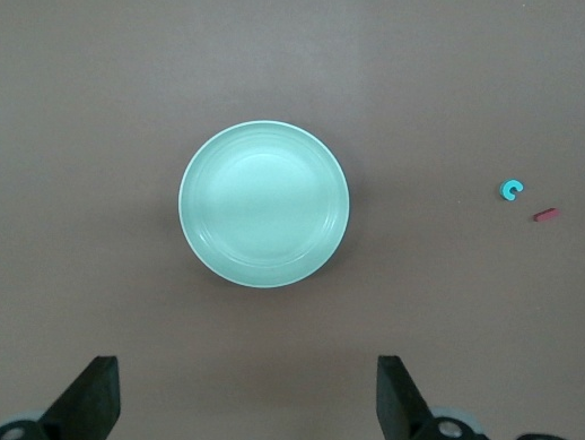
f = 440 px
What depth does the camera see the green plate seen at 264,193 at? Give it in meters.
0.531 meters

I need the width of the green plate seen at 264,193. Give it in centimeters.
19.9 centimeters

